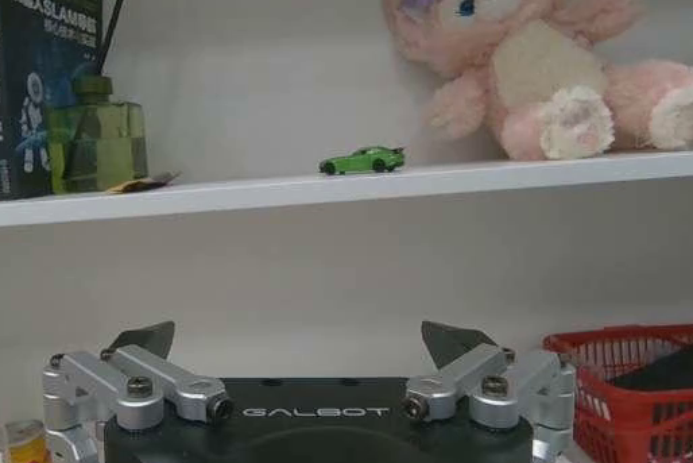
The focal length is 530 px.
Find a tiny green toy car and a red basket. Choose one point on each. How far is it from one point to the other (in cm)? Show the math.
Tiny green toy car: at (372, 158), depth ≈ 49.0 cm
Red basket: at (642, 435), depth ≈ 51.8 cm
Gap in the image plane ≈ 38.3 cm
Depth gap = 51.8 - 49.0 = 2.8 cm
Straight-line distance = √(gap in the image plane² + depth gap²) = √(38.3² + 2.8²) = 38.4 cm
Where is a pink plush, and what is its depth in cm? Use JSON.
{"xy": [492, 23], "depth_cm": 55.2}
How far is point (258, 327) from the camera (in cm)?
68.6
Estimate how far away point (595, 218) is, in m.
0.671
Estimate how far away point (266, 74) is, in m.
0.654
